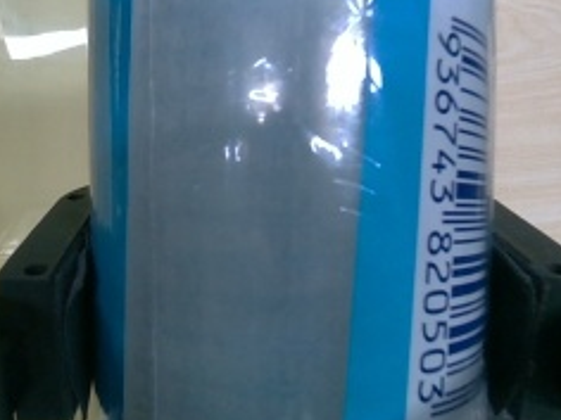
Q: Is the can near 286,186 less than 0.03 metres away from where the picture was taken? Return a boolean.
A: False
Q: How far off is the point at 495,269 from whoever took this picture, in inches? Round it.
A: The depth is 3 inches.
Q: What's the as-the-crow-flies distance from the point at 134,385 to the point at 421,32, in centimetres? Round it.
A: They're about 6 centimetres apart.
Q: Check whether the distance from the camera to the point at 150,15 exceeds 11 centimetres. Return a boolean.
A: False
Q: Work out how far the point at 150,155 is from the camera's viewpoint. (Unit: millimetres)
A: I'd estimate 61 millimetres.
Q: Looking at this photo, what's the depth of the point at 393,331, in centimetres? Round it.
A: The depth is 7 centimetres.
